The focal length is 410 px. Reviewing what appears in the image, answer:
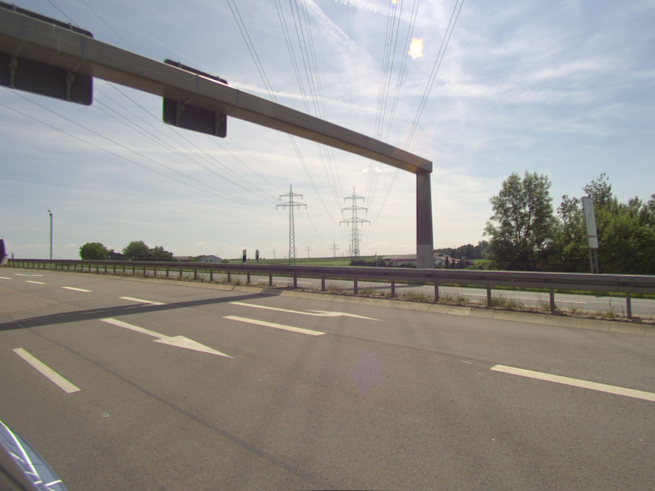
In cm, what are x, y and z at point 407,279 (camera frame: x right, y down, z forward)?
(203, 82, 1022)

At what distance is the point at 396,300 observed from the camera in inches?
400

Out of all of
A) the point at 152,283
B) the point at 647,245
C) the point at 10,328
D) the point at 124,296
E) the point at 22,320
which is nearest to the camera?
the point at 10,328

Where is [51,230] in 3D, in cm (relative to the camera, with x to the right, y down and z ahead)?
(-2119, -108, 3235)

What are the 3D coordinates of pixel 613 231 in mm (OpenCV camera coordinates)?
(21446, -1042, 29749)

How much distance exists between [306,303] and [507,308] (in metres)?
5.09

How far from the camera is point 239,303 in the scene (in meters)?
11.4

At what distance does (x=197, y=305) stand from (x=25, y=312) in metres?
4.08

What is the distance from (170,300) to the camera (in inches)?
497

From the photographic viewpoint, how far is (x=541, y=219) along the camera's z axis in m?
37.2

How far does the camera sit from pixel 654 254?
2883cm

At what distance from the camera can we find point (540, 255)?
3452 centimetres

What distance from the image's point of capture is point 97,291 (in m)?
15.9

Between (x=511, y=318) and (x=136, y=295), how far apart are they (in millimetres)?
12085

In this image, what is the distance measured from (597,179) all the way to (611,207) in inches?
130

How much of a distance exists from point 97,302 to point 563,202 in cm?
4189

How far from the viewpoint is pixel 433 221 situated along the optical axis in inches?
877

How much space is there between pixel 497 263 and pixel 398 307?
31996 mm

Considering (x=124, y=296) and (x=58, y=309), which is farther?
(x=124, y=296)

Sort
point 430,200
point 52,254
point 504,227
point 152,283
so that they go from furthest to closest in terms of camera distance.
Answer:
point 504,227
point 52,254
point 430,200
point 152,283

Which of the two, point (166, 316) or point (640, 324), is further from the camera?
point (166, 316)

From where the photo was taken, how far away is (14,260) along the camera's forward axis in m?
39.8

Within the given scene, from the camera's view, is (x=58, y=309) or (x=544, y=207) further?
(x=544, y=207)
